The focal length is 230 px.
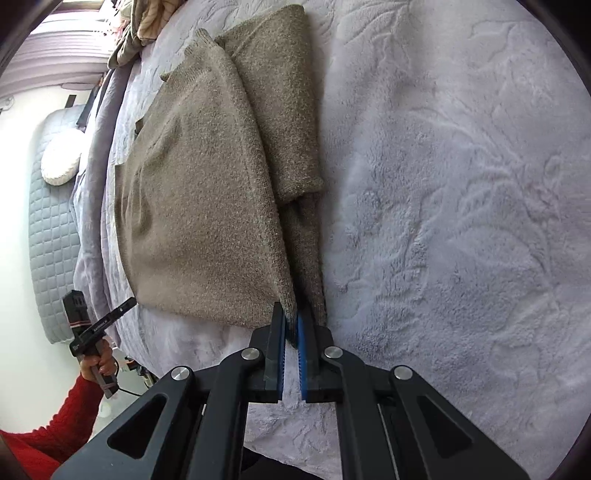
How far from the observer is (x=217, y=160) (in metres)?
0.14

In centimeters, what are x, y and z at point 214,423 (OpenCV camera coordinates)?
(-2.0, 4.5, 4.5)

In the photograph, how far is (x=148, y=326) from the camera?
331 mm

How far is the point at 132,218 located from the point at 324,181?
280 mm

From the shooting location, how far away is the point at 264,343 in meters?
0.09

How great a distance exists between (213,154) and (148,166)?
13.7 cm

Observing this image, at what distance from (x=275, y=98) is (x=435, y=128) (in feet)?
0.29

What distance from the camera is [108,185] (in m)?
0.45

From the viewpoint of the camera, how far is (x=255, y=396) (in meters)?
0.07

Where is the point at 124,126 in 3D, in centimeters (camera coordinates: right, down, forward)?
(-35.7, -27.2, 33.8)

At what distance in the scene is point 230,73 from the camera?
0.12m

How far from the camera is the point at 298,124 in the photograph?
108mm

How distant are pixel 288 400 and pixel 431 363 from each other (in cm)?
10.4

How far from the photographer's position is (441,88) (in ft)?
0.21

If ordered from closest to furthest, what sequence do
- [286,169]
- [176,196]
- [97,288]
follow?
[286,169] < [176,196] < [97,288]

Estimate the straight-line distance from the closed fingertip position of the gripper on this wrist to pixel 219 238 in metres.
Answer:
0.07

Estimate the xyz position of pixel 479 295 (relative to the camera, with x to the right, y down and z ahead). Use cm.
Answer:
(7.5, 1.7, 6.6)

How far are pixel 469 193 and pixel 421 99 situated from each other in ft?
0.16

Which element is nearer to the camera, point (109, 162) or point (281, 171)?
point (281, 171)

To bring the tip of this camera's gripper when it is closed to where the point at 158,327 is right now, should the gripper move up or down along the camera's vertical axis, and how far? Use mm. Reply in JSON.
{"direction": "down", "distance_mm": 78}

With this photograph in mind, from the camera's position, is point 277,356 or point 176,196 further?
point 176,196

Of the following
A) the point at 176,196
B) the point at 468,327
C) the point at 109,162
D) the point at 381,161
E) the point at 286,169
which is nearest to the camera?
the point at 468,327

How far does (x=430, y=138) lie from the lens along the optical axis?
0.08 meters

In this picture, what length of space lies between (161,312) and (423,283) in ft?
1.00

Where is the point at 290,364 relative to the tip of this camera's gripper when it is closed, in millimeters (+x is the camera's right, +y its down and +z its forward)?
(-1, 35, 2)

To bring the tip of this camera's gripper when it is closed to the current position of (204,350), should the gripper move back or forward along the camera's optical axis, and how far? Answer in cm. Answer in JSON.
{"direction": "forward", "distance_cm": 7.6}

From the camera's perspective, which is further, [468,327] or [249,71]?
[249,71]
